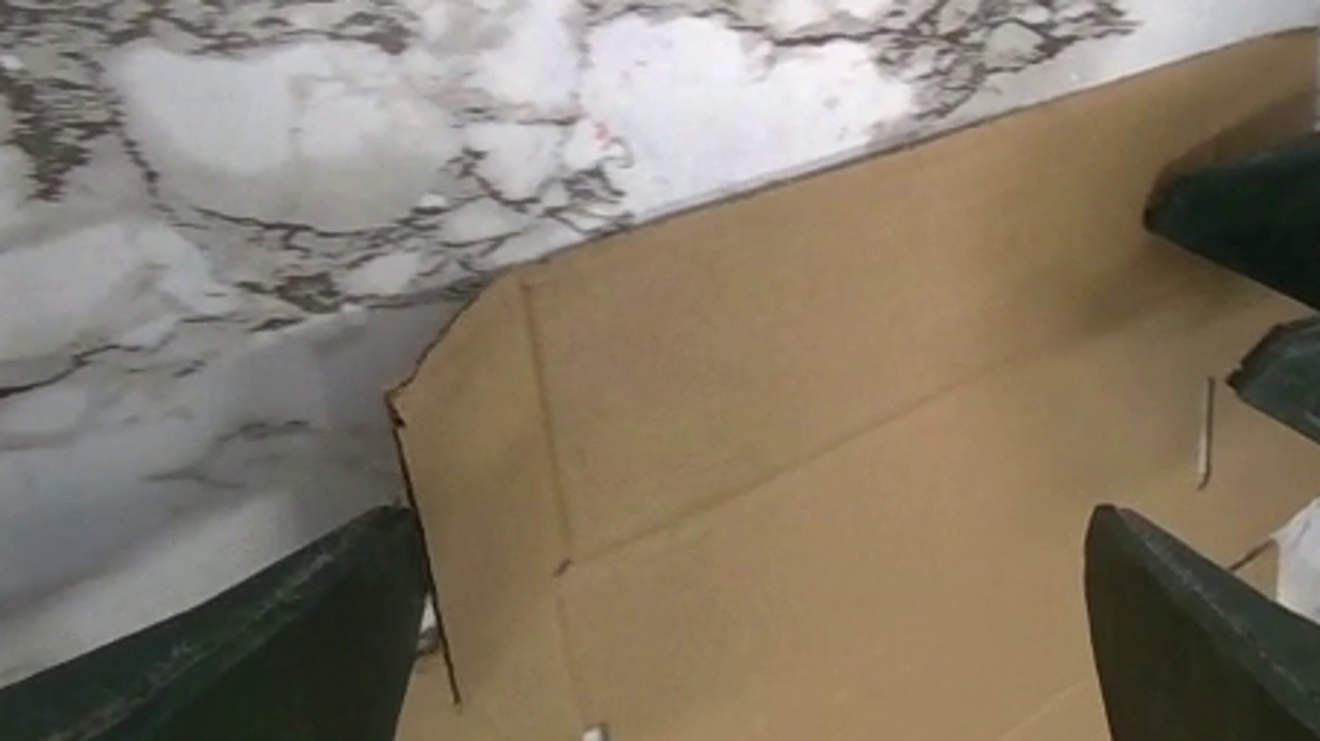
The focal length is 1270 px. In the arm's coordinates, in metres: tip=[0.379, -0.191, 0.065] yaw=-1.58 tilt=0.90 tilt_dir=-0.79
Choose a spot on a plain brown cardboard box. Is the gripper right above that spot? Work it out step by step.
Plain brown cardboard box: pixel (777, 419)
Where the gripper would land: (541, 436)
Offset right in the picture ≈ 0.044 m
Offset up in the picture ≈ -0.008 m
Picture right, in the arm's axes = (cos(yaw), sin(yaw)) = (cos(-1.58), sin(-1.58)) = (-0.009, -1.000)
Picture up, in the arm's axes = (-sin(yaw), cos(yaw)) = (1.000, -0.009)
Move = offset right × picture right + offset up × picture up = 0.044 × (-0.009, -1.000) + (-0.008) × (1.000, -0.009) = (-0.008, -0.044) m
Target = tip + move = (0.379, -0.191) + (-0.008, -0.044) = (0.371, -0.235) m
Distance to move = √((-0.008)² + (-0.044)²) = 0.045 m
Lined up (within 0.02 m)? 0.045 ≥ 0.02, so no
